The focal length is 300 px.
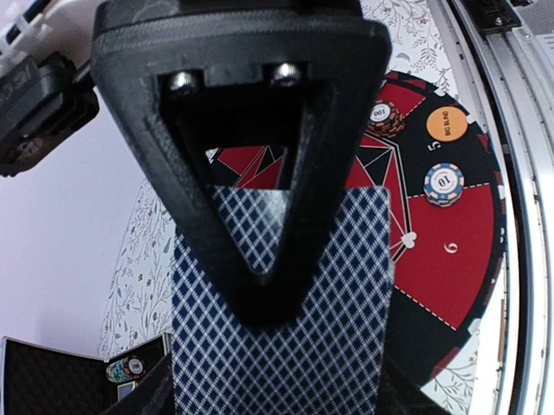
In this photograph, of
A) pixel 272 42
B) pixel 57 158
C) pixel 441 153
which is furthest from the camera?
pixel 57 158

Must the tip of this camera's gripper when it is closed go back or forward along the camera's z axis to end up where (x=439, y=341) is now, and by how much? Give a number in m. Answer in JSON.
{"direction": "forward", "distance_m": 0.117}

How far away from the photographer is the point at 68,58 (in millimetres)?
82

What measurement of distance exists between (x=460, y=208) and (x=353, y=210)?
0.23m

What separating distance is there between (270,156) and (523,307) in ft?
1.24

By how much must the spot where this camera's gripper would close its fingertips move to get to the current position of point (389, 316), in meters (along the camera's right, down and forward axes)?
(0.106, 0.053, 0.156)

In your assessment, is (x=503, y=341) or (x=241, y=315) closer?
(x=241, y=315)

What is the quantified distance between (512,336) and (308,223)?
0.857ft

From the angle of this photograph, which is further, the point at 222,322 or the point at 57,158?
the point at 57,158

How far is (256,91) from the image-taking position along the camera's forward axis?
0.06 m

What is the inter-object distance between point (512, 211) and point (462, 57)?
22.7cm

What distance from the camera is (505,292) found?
20.5 cm

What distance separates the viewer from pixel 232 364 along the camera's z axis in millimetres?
70

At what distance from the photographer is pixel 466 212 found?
9.49 inches

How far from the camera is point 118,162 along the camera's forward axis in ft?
2.17

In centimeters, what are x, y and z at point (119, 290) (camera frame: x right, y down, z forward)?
(-34.5, 19.2, 57.2)

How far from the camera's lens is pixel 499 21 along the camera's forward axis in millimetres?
270

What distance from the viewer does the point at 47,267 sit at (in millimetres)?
493

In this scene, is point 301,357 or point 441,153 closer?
point 301,357

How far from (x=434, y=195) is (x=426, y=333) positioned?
0.13 meters

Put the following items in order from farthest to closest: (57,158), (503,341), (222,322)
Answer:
(57,158)
(503,341)
(222,322)

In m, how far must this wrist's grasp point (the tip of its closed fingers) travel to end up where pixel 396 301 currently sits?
0.20

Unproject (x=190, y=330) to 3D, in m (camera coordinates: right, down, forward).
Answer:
(-0.023, 0.034, 0.071)

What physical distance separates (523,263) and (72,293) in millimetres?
770

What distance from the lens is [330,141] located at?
0.203 feet

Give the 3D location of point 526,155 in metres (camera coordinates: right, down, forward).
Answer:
(0.254, -0.049, 0.220)

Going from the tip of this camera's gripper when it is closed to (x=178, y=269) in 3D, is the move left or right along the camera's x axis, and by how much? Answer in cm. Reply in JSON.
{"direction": "left", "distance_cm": 2.6}
